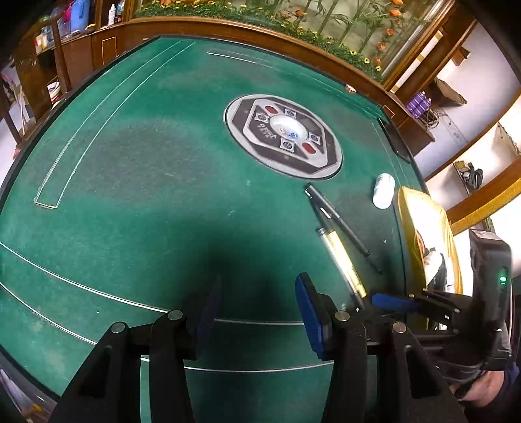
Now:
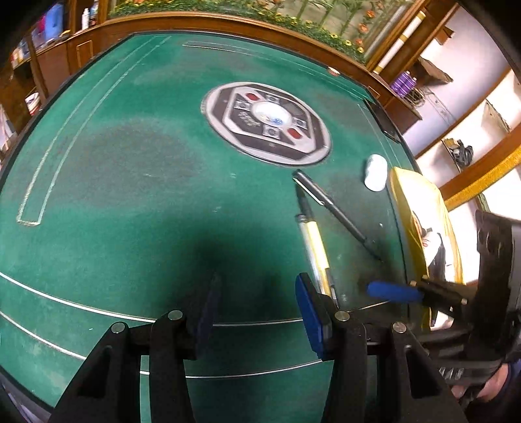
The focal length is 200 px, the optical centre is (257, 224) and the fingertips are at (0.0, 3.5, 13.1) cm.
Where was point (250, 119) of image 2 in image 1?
[268, 132]
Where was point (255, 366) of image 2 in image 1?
[255, 365]
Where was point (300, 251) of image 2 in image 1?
[304, 258]
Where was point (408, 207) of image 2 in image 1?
[413, 226]
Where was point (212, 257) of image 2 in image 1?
[218, 258]
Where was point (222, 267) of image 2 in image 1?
[226, 269]
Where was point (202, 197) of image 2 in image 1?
[216, 200]
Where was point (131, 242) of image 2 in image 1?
[143, 235]
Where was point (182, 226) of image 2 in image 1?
[193, 225]
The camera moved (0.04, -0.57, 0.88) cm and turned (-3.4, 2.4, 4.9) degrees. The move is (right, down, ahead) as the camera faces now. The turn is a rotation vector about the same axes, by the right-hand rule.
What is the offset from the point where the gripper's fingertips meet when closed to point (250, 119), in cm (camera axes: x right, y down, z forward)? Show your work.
In image 1: (268, 132)
Lens distortion: too large to triangulate
Estimated depth ≈ 23.6 cm
Right of the camera ≈ -0.9 cm
Down from the camera ≈ -13.7 cm
From the fingertips = (right, down, depth) - fingertips = (-0.9, -13.7, 23.6) - (0.0, 3.5, 13.1) = (-0.9, -17.2, 10.5) cm
Between the fingers? no
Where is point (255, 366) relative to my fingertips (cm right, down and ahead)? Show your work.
In image 1: (255, 365)
Lens distortion: large, but it mostly cancels out here
With the camera's turn undone = (255, 365) rotated by (3.4, -2.4, -4.9) degrees = (258, 348)
Disparity in y = 348 - 366 = -18 px
Pixels from centre = 348 - 224 = 124 px
Depth = (focal length · move down - pixels from centre · move ahead) / disparity = (200 · (-0.57) - 124 · 0.88) / (-18) = (-114 - 109.12) / (-18) = -223.12 / (-18) = 12.4 cm
Right of the camera ≈ -0.2 cm
Down from the camera ≈ 10.8 cm
From the fingertips = (right, down, depth) - fingertips = (-0.2, 10.8, 12.4) - (0.0, 3.5, 13.1) = (-0.2, 7.3, -0.7) cm
Between the fingers? no
